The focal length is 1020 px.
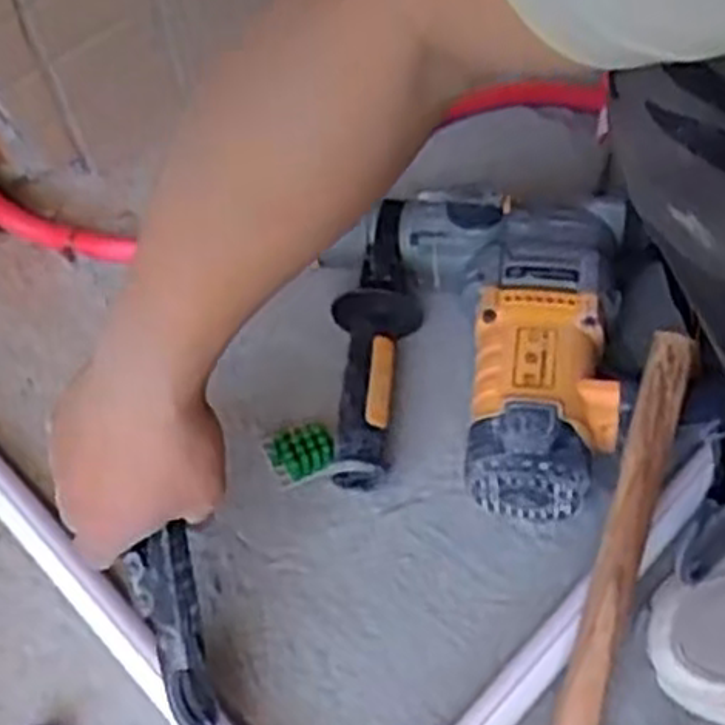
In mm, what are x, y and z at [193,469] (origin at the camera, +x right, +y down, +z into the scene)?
(-84, 53, 518)

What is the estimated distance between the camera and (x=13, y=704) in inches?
25.19

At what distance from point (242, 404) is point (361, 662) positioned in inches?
7.74

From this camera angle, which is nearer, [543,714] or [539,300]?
[543,714]

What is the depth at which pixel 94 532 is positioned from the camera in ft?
1.809

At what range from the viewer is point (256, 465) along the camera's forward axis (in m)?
0.716

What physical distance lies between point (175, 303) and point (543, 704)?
0.349 meters

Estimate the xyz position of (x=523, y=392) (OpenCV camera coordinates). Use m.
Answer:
(0.103, 0.019, 0.648)

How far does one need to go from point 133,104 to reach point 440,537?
438mm

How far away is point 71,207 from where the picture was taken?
2.718 feet

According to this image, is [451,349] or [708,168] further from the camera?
[451,349]

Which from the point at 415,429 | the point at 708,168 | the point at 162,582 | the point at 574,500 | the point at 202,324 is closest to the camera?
the point at 708,168

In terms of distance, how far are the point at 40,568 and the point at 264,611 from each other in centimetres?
14.9

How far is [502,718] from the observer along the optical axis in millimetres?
605

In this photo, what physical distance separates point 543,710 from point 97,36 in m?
0.556

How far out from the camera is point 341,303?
2.453 ft

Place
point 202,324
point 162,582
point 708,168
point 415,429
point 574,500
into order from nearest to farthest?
point 708,168 → point 202,324 → point 162,582 → point 574,500 → point 415,429

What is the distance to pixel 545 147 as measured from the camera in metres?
0.809

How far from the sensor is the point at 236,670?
0.650 meters

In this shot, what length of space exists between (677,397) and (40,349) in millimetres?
462

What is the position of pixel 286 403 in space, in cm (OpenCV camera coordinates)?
(-5.5, 2.9, 74.8)

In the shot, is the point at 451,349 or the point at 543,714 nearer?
the point at 543,714

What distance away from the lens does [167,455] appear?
1.661 feet
